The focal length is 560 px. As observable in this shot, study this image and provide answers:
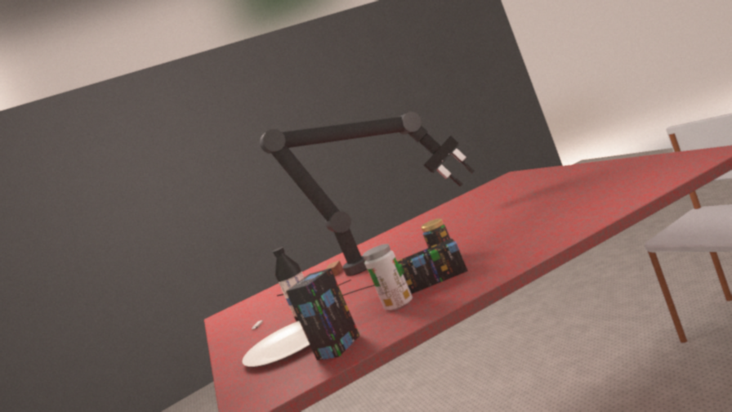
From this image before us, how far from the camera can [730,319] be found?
2418 mm

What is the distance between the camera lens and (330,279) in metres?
1.175

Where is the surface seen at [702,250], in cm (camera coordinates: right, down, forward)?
(128.4, 17.0, 213.6)

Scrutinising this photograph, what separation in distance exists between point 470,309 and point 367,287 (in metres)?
0.467

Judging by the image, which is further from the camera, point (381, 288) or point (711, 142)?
point (711, 142)

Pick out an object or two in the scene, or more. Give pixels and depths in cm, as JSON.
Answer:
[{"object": "plate", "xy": [277, 346], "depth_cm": 135.9}, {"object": "box", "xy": [323, 314], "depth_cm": 112.6}, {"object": "jar", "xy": [387, 277], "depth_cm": 125.3}]

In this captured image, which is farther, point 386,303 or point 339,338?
point 386,303

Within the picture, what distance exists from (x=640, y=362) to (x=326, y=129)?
5.560ft

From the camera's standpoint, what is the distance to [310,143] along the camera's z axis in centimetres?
175.6

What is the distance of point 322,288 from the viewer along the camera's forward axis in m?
1.145

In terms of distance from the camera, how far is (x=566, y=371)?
2546 mm

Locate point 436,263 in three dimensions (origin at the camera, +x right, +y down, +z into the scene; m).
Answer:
(0.168, 0.137, 1.327)

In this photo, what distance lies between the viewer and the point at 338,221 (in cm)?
174.1

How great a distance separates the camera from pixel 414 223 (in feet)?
7.188

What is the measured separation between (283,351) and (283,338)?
10.2 centimetres

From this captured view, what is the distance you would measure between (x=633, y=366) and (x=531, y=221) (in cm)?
126.4

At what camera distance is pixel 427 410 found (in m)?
2.709

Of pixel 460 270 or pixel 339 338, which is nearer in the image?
pixel 339 338
